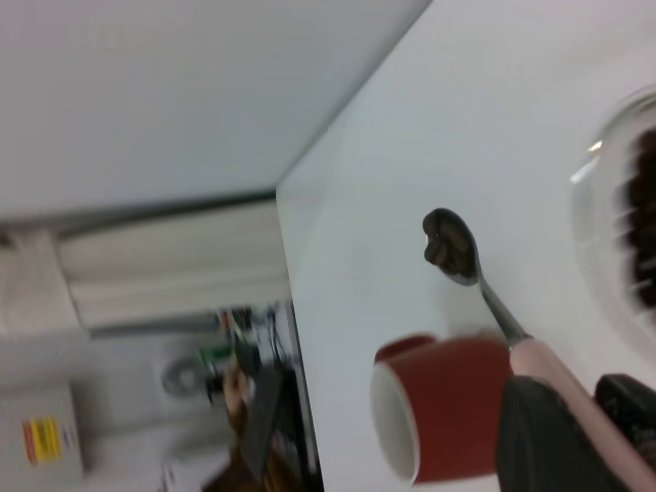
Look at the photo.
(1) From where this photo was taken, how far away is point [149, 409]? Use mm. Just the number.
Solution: 3201
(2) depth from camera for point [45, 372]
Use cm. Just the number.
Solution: 312.0
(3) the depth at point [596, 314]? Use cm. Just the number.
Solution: 32.8
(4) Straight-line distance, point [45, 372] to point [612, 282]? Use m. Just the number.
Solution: 3.243
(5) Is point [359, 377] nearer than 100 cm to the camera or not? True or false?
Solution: True.
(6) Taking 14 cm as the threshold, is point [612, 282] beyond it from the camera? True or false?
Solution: True.
